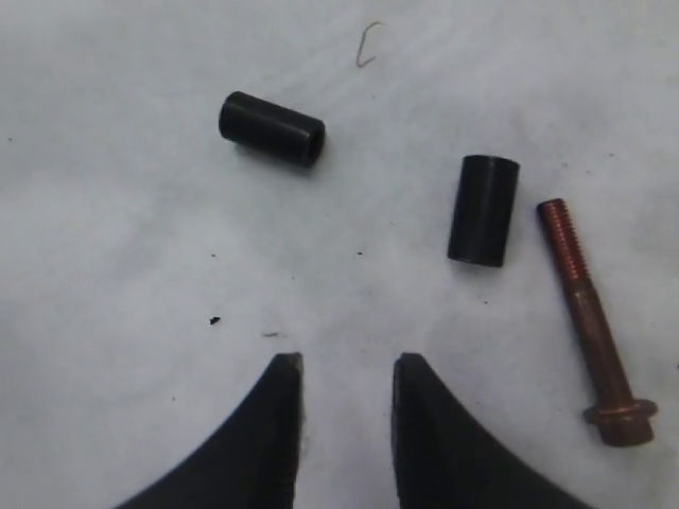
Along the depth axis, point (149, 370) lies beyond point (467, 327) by 3 cm.
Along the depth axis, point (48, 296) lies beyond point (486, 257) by 5 cm.
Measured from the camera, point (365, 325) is 18 cm away.
